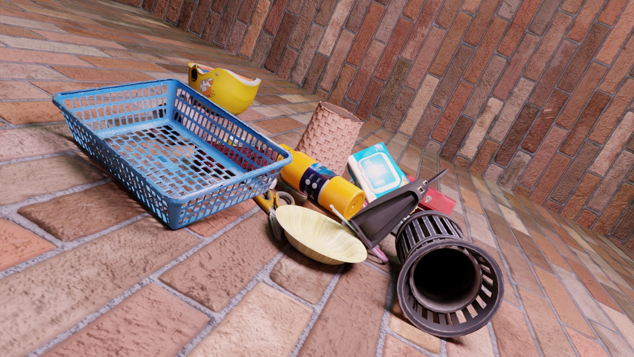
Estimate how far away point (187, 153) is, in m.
0.762
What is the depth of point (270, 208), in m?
0.891
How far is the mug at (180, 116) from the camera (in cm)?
103.5
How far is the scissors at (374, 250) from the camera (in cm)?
92.2
